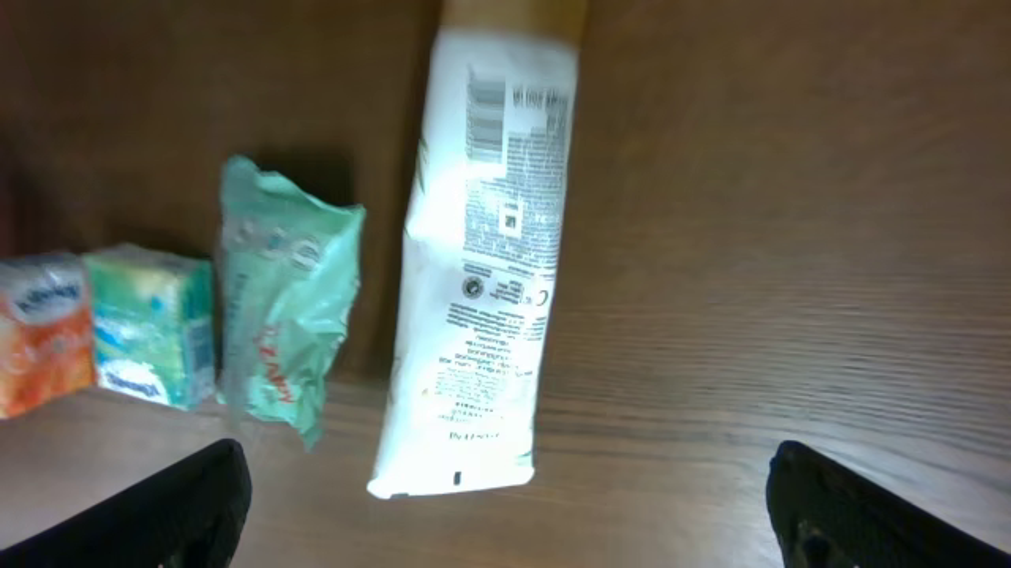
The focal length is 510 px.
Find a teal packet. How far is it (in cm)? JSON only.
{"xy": [289, 235], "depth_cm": 20.6}
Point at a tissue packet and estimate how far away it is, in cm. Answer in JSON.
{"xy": [149, 283], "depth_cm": 23.7}
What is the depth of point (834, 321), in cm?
19.7
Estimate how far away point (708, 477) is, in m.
0.22
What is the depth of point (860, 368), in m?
0.20
